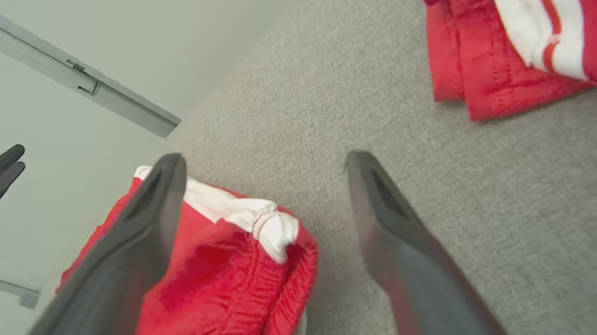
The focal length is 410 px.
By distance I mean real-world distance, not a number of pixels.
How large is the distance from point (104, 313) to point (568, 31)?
15.9cm

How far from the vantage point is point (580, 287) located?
134 mm

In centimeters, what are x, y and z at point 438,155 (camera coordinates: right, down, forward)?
(5.9, -0.5, 18.0)

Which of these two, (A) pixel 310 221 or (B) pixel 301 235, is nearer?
(B) pixel 301 235

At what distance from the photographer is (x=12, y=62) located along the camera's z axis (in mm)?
683

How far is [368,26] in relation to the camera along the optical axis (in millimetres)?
253

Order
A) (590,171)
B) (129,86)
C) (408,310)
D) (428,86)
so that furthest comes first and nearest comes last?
(129,86), (428,86), (590,171), (408,310)

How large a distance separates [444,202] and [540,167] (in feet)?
0.117

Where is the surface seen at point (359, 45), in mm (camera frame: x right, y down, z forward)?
(37, -75, 251)

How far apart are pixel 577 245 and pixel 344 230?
3.55 inches

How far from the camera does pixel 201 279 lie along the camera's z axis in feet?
0.636

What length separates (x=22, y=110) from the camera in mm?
760

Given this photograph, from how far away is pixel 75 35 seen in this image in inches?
26.31

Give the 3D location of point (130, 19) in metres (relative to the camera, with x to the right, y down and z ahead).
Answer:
(-0.287, -0.254, 0.661)

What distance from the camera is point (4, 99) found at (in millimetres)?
734

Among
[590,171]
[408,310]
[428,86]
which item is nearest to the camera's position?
[408,310]

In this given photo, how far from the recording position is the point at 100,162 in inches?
35.00

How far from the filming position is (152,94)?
0.784 meters

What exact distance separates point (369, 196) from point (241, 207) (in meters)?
0.105

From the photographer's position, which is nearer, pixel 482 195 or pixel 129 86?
pixel 482 195

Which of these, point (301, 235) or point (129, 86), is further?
point (129, 86)

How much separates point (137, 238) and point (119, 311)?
1.5 centimetres

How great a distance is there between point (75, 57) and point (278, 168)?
2.056ft
